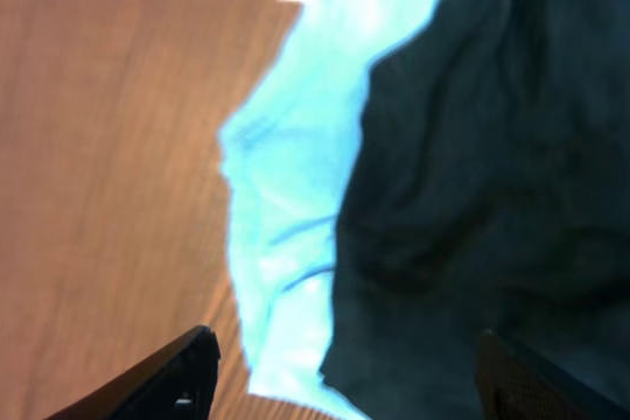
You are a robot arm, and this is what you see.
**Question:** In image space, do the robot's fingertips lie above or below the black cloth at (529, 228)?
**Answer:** In the photo, the robot's fingertips are below the black cloth at (529, 228).

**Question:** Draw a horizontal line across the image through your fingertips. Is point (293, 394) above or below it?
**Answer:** Point (293, 394) appears below the fingertips in the image.

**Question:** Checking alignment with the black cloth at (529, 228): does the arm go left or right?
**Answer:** Right.

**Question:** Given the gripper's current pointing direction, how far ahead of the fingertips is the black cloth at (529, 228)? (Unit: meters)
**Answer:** 0.103 meters or so.

